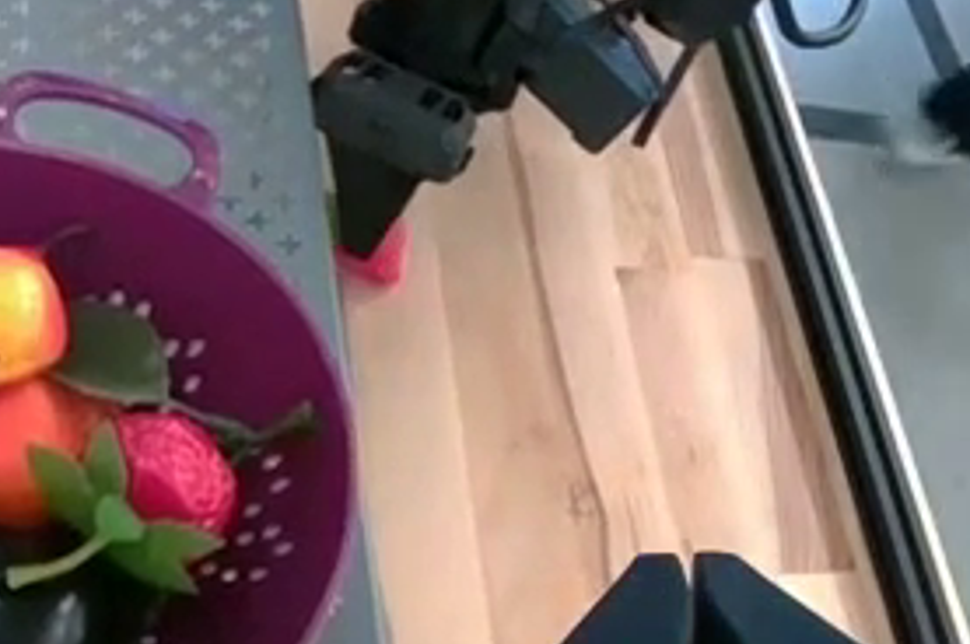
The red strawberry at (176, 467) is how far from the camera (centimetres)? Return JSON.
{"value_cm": 21.6}
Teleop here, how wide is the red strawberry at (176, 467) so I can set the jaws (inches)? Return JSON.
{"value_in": 0.7}
